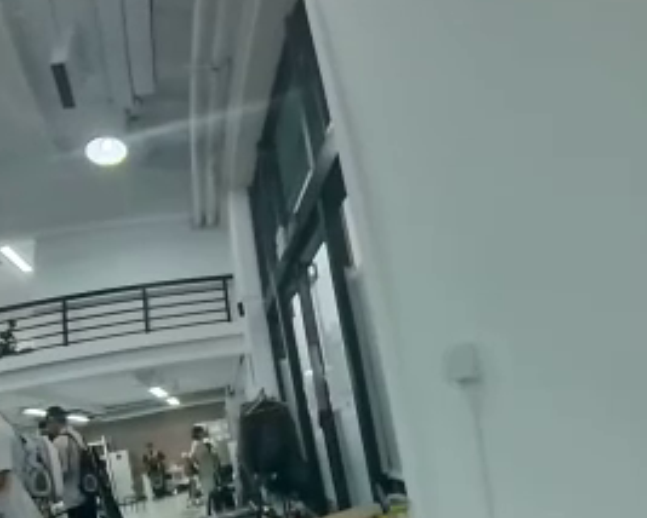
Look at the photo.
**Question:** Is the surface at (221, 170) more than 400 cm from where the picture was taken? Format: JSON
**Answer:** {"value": true}

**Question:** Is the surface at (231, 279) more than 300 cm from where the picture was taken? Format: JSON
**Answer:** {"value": true}

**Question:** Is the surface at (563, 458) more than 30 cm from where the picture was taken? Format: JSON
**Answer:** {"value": true}

